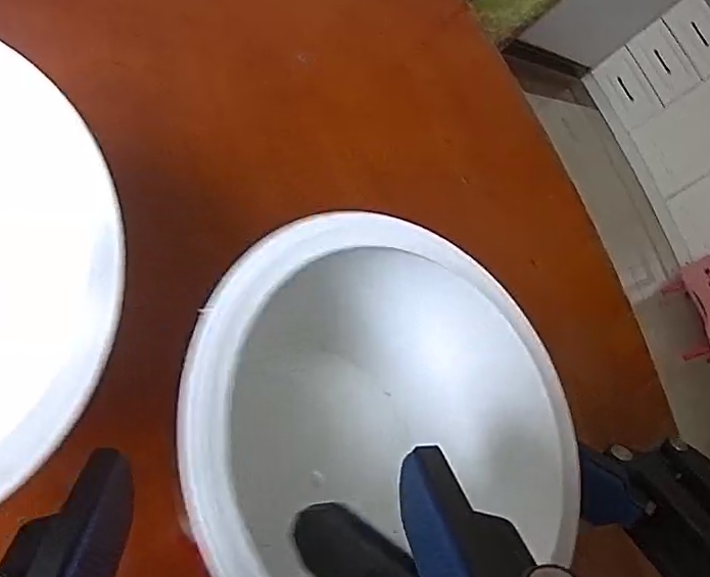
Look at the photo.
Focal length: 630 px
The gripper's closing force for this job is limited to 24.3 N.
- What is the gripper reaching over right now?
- A round white bowl
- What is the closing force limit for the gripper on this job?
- The closing force limit is 24.3 N.
- Give me the range from the camera to the spot at (x=361, y=342). Give it in millimetres. No need to be exact. Write numbers in words.
- One hundred sixty-five millimetres.
- Can you tell if the surface at (x=376, y=131) is closer to the camera than the surface at (x=264, y=416)?
- No.
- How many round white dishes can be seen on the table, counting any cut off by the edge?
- There are two round white dishes.
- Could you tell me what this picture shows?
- Dark gripper fingers are over a reddish-brown wooden table with round white dishes on it, and white drawers and something pink are visible in the background.
- What's the camera depth reading for the surface at (x=506, y=453) (millimetres)? No need to be exact. Write numbers in words.
- One hundred fifty-six millimetres.
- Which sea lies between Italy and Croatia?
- The Adriatic Sea
